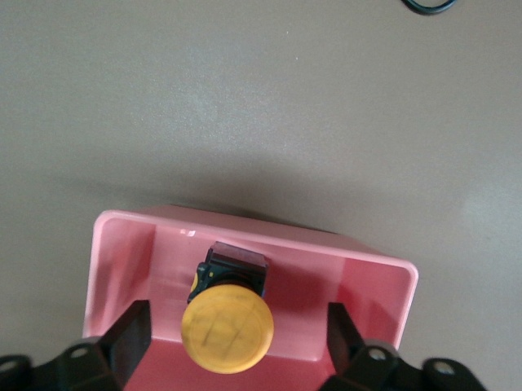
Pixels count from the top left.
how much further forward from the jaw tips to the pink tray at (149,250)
Roughly 1.4 inches.
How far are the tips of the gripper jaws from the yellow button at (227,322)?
1.6 inches, roughly.
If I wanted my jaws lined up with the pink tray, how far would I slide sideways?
Roughly 2.3 inches to the left.
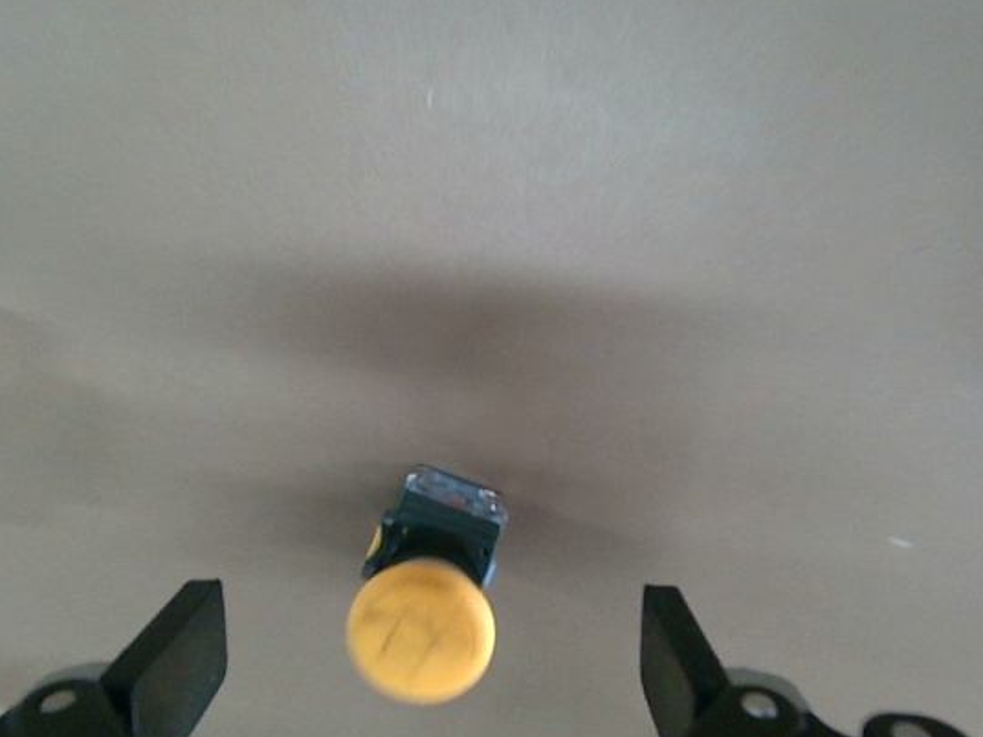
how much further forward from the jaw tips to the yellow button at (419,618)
Roughly 0.6 inches.
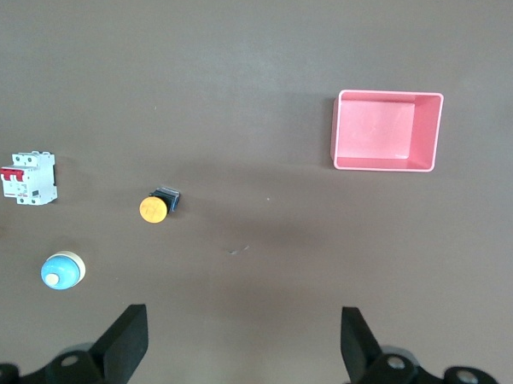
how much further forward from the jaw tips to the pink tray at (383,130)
Roughly 14.6 inches.
